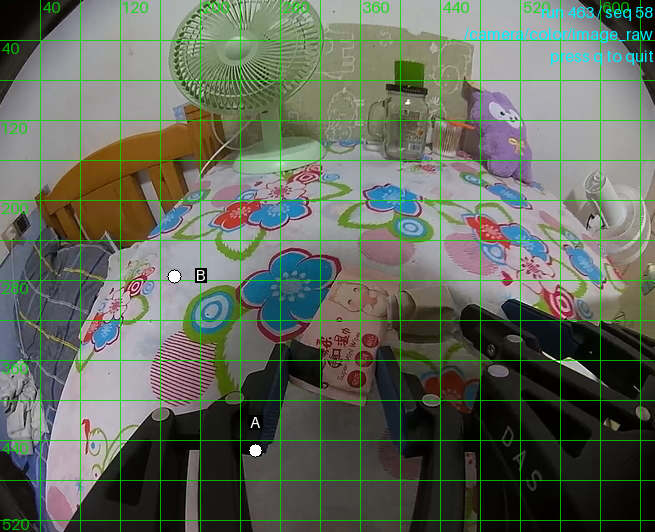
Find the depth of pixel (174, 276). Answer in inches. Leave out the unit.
8.5
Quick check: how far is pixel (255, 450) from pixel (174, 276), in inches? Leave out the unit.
8.2
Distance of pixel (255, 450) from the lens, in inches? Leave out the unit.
2.3
